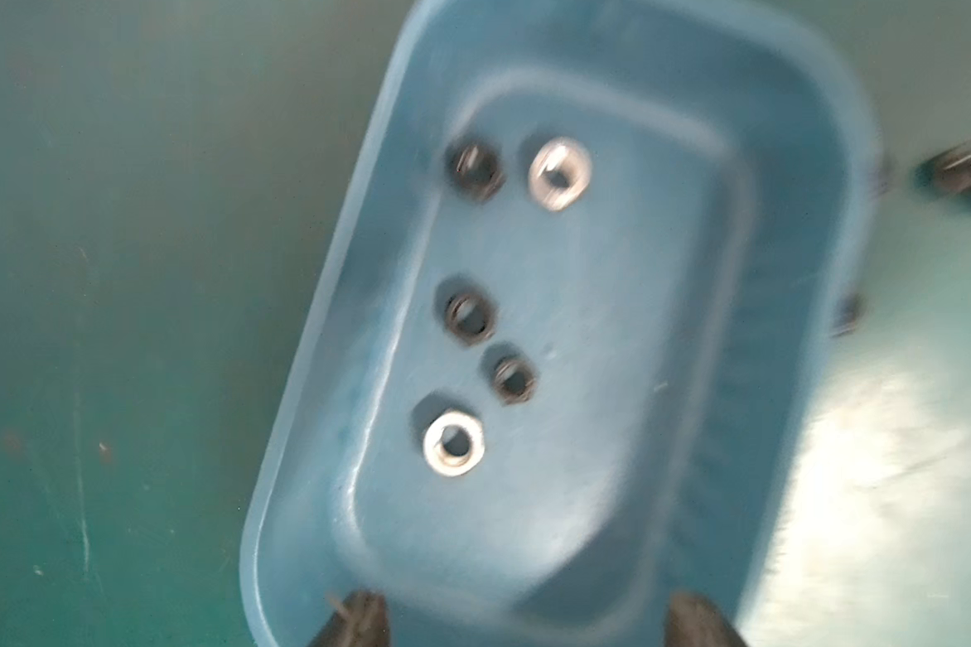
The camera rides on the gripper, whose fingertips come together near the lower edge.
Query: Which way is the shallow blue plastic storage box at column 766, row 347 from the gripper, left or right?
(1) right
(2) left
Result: 1
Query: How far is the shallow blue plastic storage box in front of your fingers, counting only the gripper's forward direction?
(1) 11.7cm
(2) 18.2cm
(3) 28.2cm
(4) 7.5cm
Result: 1
